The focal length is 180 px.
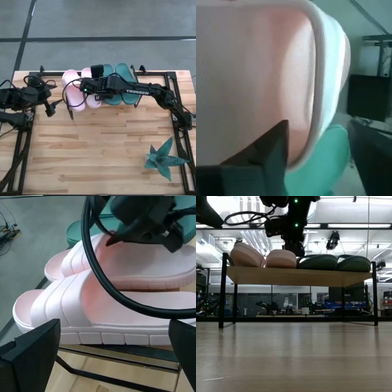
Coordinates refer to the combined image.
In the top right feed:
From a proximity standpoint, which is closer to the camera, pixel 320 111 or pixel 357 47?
pixel 320 111

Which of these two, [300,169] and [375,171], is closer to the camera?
[375,171]

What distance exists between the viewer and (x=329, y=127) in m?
0.19

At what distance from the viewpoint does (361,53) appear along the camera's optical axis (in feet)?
8.64

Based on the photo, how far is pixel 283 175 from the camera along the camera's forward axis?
0.09 meters

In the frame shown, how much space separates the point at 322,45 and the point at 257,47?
3.8cm

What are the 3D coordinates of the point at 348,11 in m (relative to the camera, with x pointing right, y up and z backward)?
(0.701, 1.109, -2.198)

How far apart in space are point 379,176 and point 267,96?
0.07 m

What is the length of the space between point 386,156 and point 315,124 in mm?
38

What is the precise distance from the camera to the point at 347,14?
218.7 cm

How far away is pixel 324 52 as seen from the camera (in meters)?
0.08

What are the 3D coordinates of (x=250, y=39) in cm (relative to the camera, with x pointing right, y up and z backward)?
(-2.4, 3.2, -9.8)

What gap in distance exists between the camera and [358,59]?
2.58 meters

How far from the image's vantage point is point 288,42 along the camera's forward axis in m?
0.10

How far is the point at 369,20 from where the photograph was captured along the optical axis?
8.840 ft

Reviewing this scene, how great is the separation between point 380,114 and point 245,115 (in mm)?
2440

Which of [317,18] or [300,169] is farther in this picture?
[300,169]

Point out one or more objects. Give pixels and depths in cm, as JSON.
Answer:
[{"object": "teal slide", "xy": [318, 162], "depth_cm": 18.1}]
